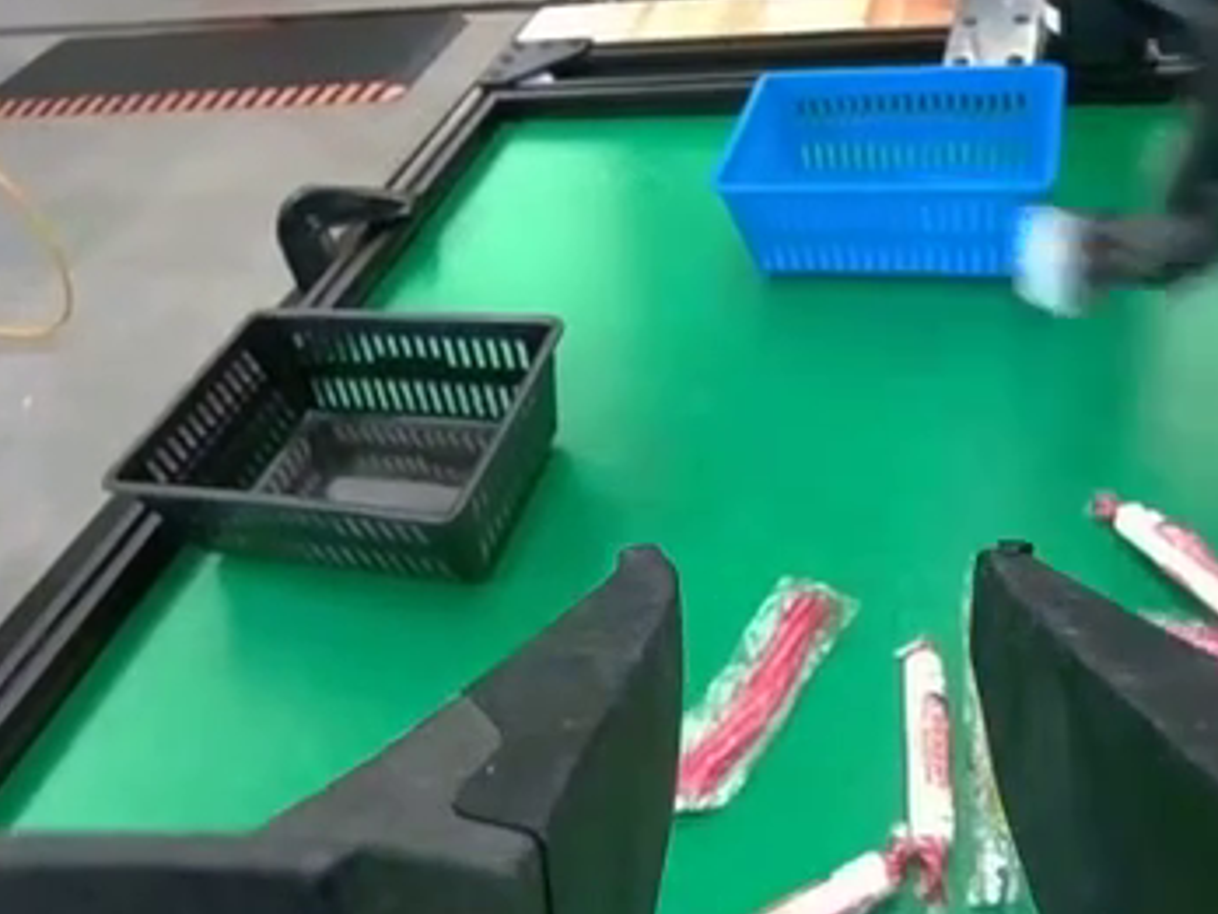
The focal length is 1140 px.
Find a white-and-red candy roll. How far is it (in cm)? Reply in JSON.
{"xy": [932, 810], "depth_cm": 32.3}
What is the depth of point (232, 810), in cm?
37.2
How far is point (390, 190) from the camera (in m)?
0.630
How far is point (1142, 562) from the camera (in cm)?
38.7
